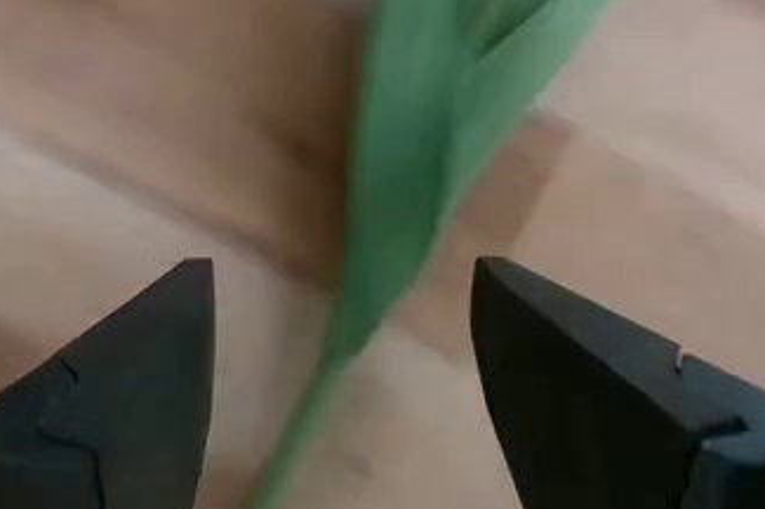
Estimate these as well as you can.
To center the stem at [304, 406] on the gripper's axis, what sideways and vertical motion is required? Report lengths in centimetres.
0.7 centimetres to the left, 2.6 centimetres down
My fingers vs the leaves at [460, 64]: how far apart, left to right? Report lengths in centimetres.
1.6 centimetres to the right
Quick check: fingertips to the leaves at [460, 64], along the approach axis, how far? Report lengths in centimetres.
1.9 centimetres
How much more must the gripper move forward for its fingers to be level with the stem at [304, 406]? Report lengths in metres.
0.007 metres
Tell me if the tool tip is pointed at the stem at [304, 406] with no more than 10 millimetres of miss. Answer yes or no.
no
